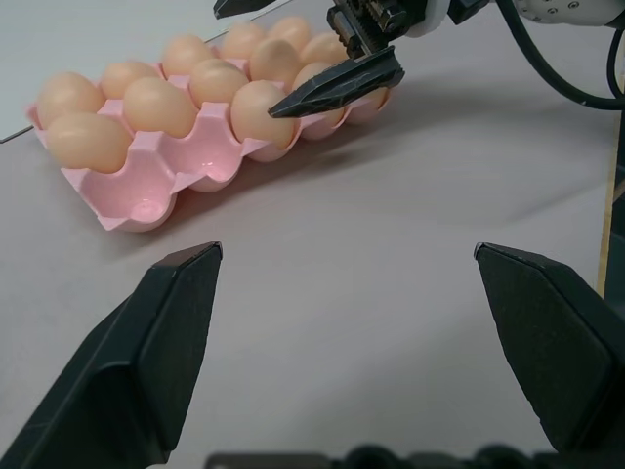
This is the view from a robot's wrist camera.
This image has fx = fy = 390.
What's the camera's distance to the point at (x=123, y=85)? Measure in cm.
approximately 26.4 centimeters

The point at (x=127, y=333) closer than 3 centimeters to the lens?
no

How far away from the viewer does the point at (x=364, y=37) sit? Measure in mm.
approximately 225 millimeters

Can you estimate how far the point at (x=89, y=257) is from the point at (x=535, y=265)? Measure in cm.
approximately 21.6 centimeters

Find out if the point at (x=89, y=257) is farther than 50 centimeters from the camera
no

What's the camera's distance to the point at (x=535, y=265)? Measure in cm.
approximately 8.0 centimeters

